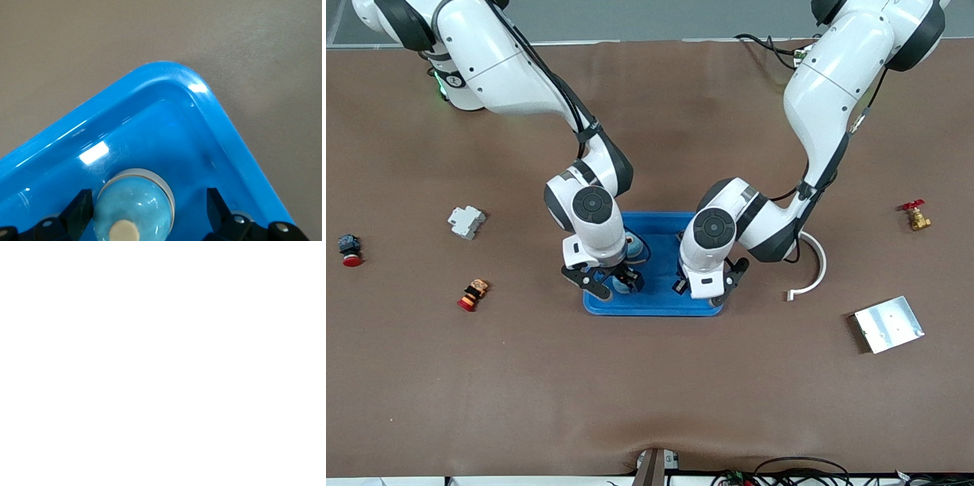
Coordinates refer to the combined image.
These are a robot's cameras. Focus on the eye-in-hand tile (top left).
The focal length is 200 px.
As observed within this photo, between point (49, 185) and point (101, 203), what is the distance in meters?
0.068

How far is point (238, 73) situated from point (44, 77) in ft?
0.554

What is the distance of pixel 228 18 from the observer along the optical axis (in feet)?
0.518

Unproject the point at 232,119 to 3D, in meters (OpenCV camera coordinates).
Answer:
(0.058, -0.001, 0.160)

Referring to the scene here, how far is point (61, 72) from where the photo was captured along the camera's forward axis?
0.172 meters

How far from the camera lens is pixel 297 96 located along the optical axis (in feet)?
0.509

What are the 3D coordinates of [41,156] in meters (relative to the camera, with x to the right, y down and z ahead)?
(-0.088, 0.026, 0.142)

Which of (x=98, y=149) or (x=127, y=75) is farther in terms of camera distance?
(x=98, y=149)

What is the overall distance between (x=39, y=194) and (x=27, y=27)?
151 mm

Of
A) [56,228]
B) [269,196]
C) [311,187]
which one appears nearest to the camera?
[56,228]

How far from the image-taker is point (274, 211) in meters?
0.129

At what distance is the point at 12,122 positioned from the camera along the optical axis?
177mm

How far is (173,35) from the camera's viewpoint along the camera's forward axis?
0.162 metres

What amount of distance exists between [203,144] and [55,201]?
141 mm

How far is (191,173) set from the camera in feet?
0.532

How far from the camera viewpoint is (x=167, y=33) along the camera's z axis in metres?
0.163

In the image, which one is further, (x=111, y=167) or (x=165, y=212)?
(x=111, y=167)

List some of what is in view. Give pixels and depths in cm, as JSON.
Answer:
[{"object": "bell", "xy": [136, 206], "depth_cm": 13.2}]
